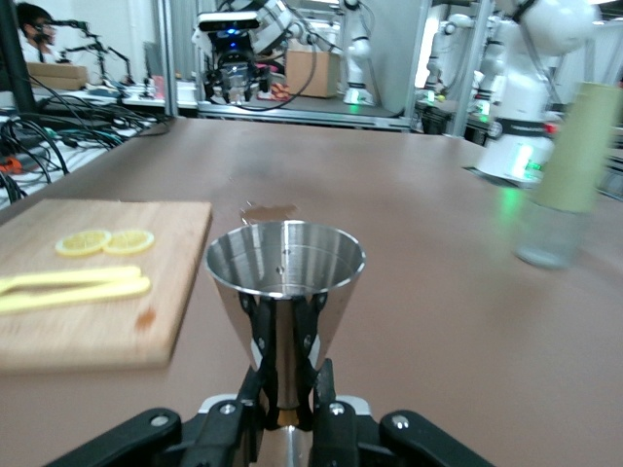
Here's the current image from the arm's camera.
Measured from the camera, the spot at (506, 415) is 27.7 cm away.
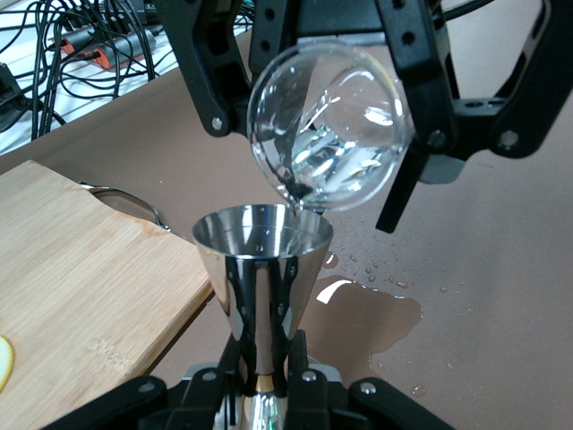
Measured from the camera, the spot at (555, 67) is 9.2 cm away.
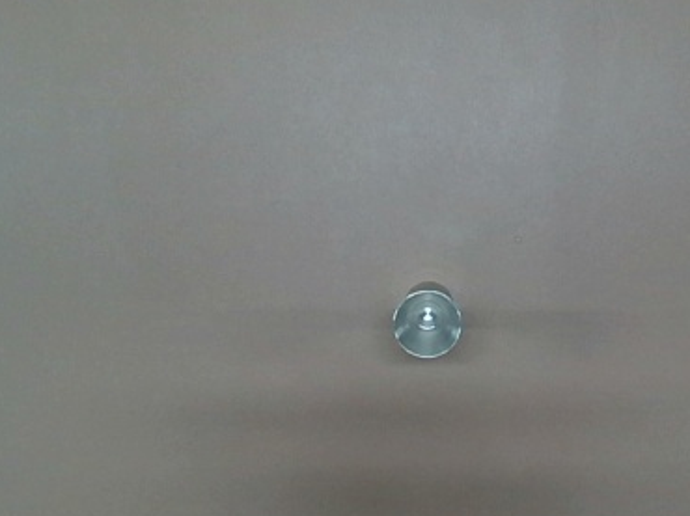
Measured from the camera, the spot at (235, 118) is 62.0 cm away.
